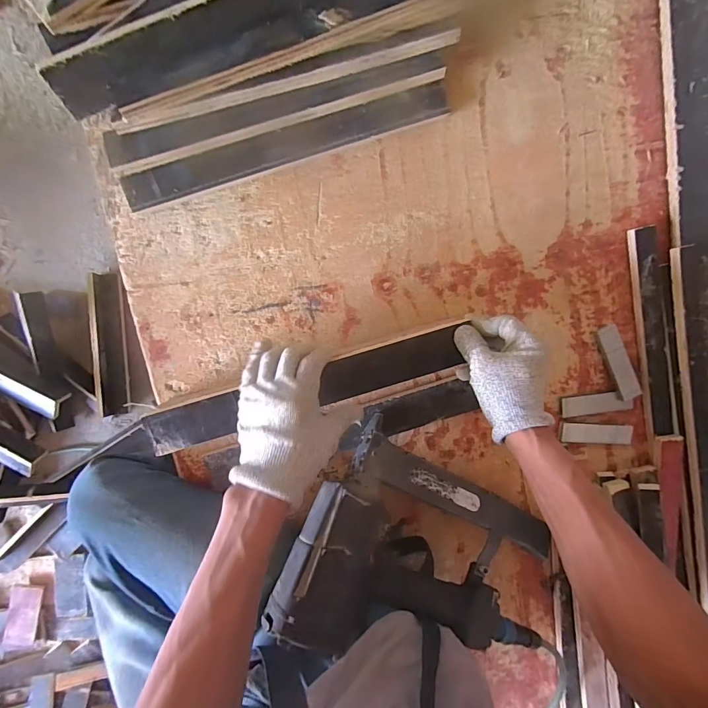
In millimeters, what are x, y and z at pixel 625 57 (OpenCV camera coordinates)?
(323, -352, 454)

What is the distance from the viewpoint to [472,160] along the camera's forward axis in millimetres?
454

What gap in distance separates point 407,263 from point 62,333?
103.6 cm

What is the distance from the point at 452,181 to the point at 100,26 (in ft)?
1.26

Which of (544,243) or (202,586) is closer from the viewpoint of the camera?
(202,586)

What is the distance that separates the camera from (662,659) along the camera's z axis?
279mm

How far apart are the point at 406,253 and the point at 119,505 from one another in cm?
45.5

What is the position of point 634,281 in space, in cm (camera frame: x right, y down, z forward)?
(36.2, -9.4, 49.2)

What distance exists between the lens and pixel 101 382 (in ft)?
3.39

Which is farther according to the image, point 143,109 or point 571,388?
point 571,388

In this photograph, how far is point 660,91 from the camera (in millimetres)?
460

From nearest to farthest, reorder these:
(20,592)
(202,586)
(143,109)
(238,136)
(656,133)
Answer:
(202,586)
(143,109)
(238,136)
(656,133)
(20,592)

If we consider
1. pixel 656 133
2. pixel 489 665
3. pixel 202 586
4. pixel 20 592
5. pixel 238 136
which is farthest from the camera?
pixel 20 592

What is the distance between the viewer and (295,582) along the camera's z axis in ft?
1.22

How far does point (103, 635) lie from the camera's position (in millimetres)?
553

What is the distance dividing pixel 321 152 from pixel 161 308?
26.3 centimetres

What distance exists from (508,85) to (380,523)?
52.5 centimetres

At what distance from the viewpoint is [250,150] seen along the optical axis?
42.7 cm

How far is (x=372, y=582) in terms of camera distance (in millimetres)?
410

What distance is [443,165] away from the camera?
0.45 m

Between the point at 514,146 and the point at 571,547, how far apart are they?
1.432ft

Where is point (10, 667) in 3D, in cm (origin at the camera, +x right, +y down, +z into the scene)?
(-108.6, 99.2, 120.8)

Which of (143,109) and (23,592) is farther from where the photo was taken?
(23,592)
